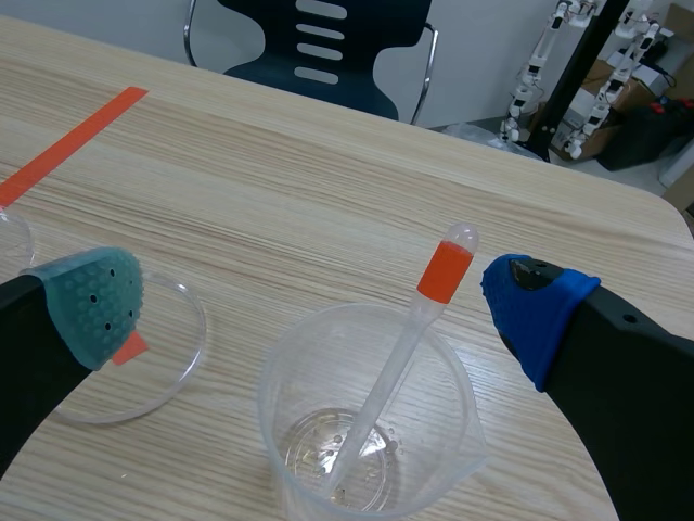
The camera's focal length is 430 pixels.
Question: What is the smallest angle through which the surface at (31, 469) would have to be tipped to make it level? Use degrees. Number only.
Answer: 0

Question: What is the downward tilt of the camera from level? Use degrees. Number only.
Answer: 50

